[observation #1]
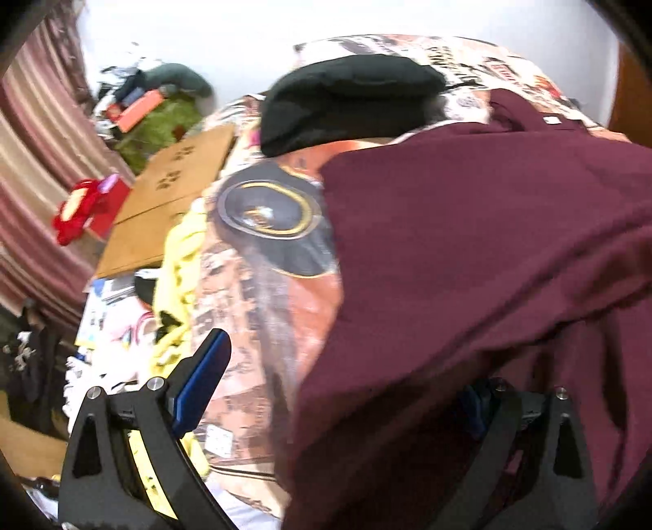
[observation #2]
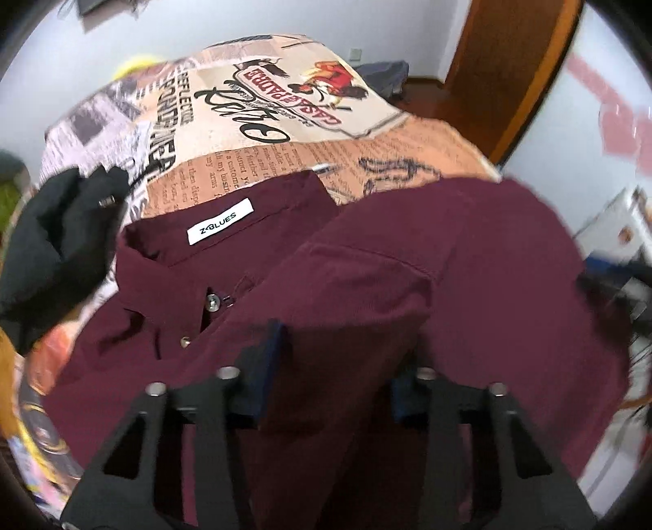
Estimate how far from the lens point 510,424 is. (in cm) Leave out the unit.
4.6
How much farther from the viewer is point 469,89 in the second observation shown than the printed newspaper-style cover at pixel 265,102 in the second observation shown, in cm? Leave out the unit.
95.5
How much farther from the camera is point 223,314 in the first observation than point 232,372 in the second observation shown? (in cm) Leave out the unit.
12.4
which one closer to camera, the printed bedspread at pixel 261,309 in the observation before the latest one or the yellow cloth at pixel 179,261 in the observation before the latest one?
printed bedspread
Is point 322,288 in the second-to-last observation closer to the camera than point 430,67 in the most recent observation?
yes
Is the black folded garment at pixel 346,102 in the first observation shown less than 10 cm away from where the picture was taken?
no
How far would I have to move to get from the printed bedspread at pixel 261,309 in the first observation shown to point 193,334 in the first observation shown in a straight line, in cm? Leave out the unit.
8.7
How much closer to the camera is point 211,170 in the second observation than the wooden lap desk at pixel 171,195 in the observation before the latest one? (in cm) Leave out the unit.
24.6
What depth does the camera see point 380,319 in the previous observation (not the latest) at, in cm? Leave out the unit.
14.9
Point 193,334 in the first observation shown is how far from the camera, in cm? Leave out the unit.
21.0
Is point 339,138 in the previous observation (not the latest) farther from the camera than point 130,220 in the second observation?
yes
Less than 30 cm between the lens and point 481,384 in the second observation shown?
yes
